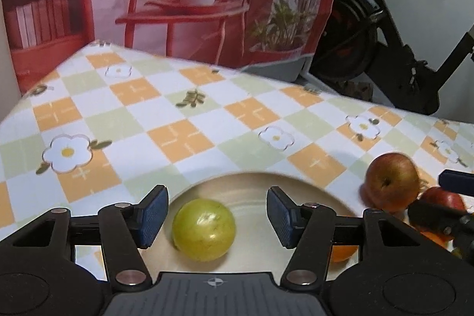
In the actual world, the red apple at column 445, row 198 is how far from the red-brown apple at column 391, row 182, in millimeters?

approx. 66 millimeters

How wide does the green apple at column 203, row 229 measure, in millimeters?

approx. 46 millimeters

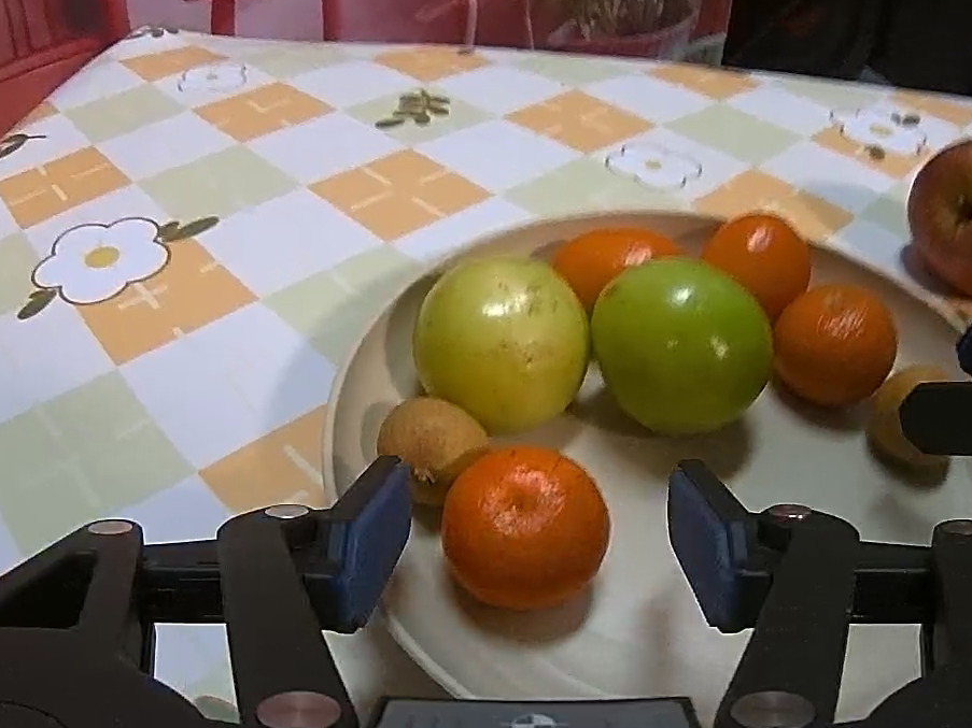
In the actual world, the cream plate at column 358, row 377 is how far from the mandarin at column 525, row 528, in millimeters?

approx. 64 millimeters

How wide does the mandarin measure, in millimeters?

approx. 36 millimeters

